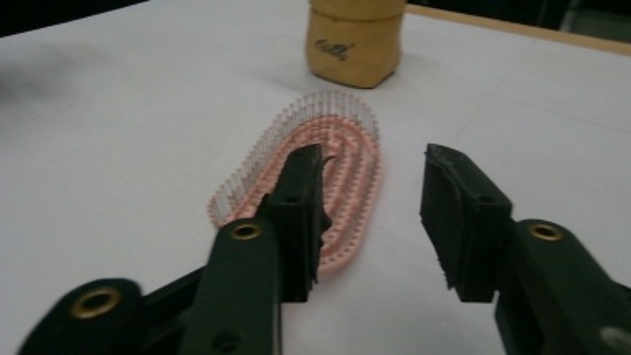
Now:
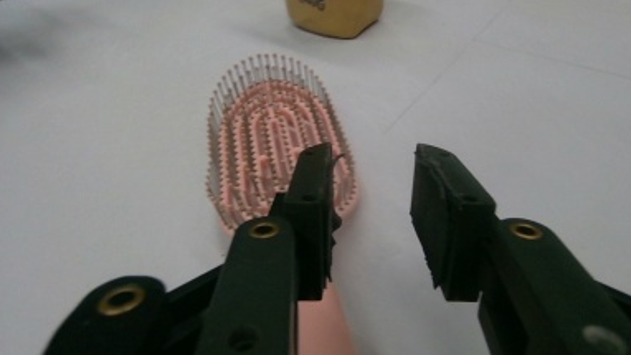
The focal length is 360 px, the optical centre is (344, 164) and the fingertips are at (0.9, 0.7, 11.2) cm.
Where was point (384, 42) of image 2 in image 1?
[403, 93]
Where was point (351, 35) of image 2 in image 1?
[370, 85]
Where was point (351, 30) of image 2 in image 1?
[371, 80]
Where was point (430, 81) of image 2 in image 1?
[453, 134]
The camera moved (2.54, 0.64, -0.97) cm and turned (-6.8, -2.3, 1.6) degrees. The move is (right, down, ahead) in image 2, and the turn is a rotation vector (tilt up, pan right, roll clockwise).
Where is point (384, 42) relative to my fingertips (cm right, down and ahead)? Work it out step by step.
Same point in image 1: (403, 93)
Lens distortion: small
Without the rotation = (403, 93) rotated by (6.8, 2.3, -1.6) degrees = (417, 45)
Disparity in x = 417 − 384 = 33 px
Pixels from centre = 417 − 344 = 73 px
Depth = (focal length × move right − pixels from centre × move ahead) ÷ disparity = (360 × 2.54 − 73 × (-0.97)) ÷ 33 = (914.4 − (-70.81)) ÷ 33 = 985.21 ÷ 33 = 29.9 cm
Right of the camera = (x − centre x) × depth ÷ focal length = (384 − 344) × 29.9 ÷ 360 = 3.3 cm
Down from the camera = (y − centre y) × depth ÷ focal length = (42 − 164) × 29.9 ÷ 360 = -10.1 cm
From the fingertips = (right, down, depth) − fingertips = (3.3, -10.1, 29.9) − (0.9, 0.7, 11.2) = (2.4, -10.8, 18.7) cm
Between the fingers? no
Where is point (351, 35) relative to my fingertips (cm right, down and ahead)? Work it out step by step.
Same point in image 1: (370, 85)
Lens distortion: small
Without the rotation = (370, 85) rotated by (6.8, 2.3, -1.6) degrees = (383, 37)
Disparity in x = 383 − 351 = 32 px
Pixels from centre = 383 − 344 = 39 px
Depth = (focal length × move right − pixels from centre × move ahead) ÷ disparity = (360 × 2.54 − 39 × (-0.97)) ÷ 32 = (914.4 − (-37.83)) ÷ 32 = 952.23 ÷ 32 = 29.8 cm
Right of the camera = (x − centre x) × depth ÷ focal length = (351 − 344) × 29.8 ÷ 360 = 0.6 cm
Down from the camera = (y − centre y) × depth ÷ focal length = (35 − 164) × 29.8 ÷ 360 = -10.7 cm
From the fingertips = (right, down, depth) − fingertips = (0.6, -10.7, 29.8) − (0.9, 0.7, 11.2) = (-0.3, -11.4, 18.6) cm
Between the fingers? no
